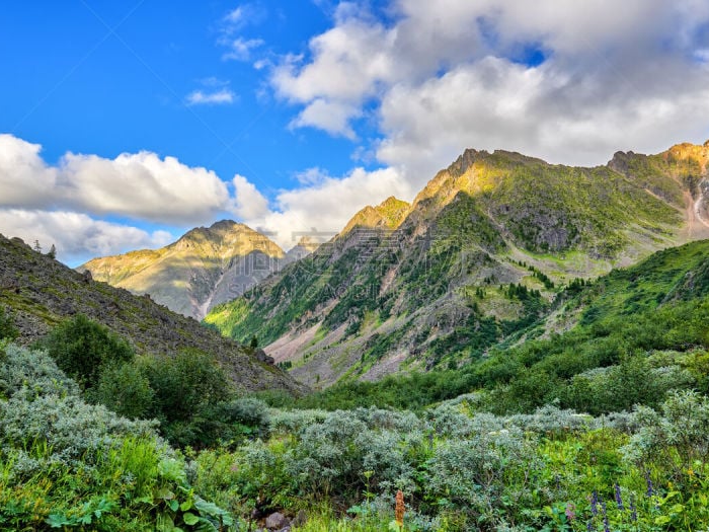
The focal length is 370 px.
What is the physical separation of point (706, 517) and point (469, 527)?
132 inches

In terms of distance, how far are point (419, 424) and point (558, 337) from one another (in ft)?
235

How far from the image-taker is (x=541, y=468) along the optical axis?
25.8 feet

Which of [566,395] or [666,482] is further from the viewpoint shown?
[566,395]

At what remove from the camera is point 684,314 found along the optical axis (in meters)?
50.8

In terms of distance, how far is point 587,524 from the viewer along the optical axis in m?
5.28

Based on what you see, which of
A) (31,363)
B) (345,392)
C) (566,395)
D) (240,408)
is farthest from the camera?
(345,392)

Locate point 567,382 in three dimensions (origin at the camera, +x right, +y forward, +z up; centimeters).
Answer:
(2281, 4000, -1253)

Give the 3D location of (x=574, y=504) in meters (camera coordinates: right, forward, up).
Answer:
(3.91, 6.63, -4.24)

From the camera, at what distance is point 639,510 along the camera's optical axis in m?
6.01

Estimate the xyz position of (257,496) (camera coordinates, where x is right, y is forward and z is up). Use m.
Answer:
(-2.41, 9.07, -5.71)

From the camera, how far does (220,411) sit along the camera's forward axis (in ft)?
66.0

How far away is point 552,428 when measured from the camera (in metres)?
13.2

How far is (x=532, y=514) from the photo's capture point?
250 inches

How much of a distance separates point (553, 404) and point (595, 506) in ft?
66.5

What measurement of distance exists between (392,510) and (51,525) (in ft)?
18.1

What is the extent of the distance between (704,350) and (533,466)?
121 ft

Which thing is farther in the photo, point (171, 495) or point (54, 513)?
point (171, 495)

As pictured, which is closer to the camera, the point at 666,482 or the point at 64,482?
the point at 64,482

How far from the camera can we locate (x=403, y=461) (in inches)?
363

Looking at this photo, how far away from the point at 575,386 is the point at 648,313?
63.6m

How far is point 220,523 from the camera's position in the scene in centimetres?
600

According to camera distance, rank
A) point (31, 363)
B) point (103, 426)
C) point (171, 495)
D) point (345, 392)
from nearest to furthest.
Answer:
point (171, 495) < point (103, 426) < point (31, 363) < point (345, 392)
